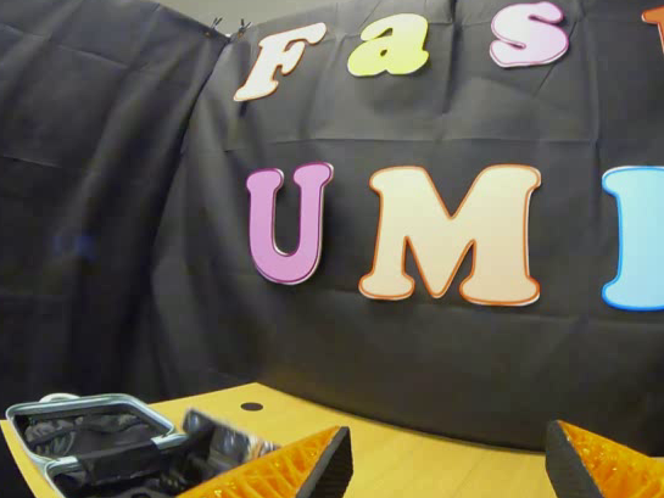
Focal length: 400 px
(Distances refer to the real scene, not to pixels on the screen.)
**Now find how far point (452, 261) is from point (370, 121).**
42.8 centimetres

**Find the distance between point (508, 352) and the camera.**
64.0 centimetres

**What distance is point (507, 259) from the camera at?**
66.6 centimetres

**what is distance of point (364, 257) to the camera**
82.6 centimetres

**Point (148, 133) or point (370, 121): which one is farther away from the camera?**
point (148, 133)

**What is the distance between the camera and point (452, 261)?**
72.2 centimetres

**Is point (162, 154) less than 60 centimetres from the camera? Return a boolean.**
false

